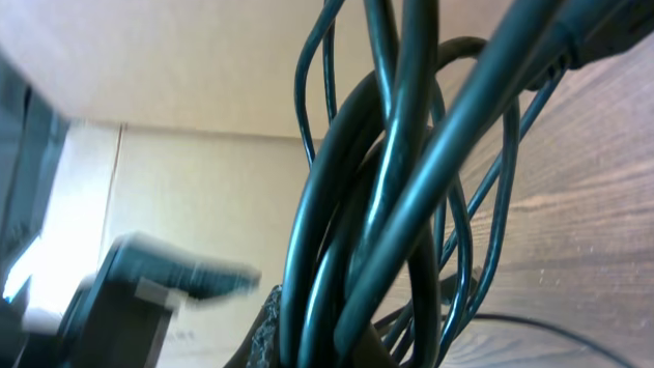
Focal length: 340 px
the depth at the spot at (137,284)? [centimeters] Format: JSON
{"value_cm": 19.1}
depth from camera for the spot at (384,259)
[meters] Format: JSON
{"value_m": 0.062}
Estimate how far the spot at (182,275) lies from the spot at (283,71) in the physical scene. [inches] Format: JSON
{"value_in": 24.1}
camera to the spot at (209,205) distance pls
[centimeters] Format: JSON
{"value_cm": 100.6}
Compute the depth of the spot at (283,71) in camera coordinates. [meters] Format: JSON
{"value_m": 0.719}
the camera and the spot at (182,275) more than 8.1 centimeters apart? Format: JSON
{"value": true}
